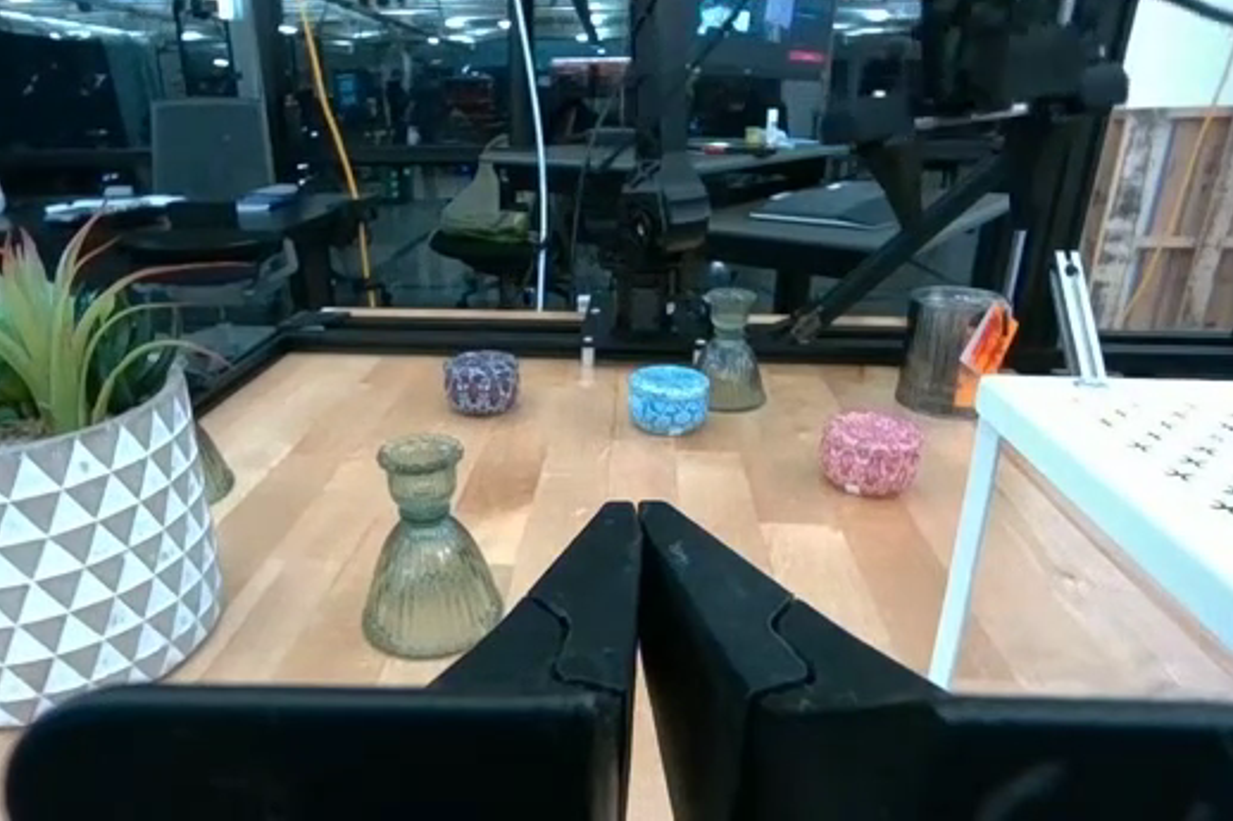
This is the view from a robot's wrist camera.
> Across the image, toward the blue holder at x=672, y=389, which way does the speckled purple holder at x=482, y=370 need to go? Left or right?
right
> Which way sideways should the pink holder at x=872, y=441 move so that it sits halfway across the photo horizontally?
left
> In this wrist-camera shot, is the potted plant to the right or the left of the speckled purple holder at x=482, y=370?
left
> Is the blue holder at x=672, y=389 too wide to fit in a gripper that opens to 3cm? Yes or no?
Yes
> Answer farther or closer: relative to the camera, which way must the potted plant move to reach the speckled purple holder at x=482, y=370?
farther
